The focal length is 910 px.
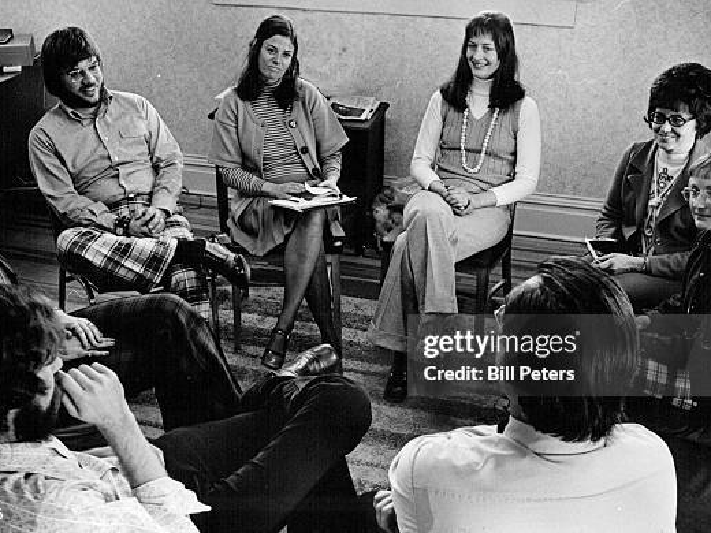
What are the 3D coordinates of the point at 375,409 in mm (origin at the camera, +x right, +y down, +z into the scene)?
(49, 350, 2240)

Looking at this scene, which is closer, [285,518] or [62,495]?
[62,495]

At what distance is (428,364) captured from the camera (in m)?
2.61

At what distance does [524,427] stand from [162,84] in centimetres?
267

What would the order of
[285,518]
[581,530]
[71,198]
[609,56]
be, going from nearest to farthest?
1. [581,530]
2. [285,518]
3. [71,198]
4. [609,56]

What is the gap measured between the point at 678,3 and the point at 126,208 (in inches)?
72.0

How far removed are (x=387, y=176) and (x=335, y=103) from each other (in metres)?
0.40

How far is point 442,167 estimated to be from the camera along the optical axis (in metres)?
2.59

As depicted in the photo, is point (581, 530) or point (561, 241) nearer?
point (581, 530)

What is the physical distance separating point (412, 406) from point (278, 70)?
3.31 ft

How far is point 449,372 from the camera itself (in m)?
2.59

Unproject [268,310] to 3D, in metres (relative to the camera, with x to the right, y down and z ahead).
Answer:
(-0.26, 0.13, 2.71)

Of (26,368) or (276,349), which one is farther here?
(276,349)

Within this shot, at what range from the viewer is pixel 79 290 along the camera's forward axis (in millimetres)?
2708

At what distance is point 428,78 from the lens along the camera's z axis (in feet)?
10.6

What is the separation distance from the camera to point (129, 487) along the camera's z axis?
3.79 feet

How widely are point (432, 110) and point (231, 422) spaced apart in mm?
1373

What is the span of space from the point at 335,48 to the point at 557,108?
818 millimetres

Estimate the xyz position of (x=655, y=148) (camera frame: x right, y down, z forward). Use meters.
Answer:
(0.74, -0.29, 2.27)

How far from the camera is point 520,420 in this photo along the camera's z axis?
108 centimetres

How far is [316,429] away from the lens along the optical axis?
4.38 feet

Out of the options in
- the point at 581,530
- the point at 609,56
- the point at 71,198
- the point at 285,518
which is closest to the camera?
the point at 581,530

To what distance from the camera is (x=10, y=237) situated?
2.99 metres
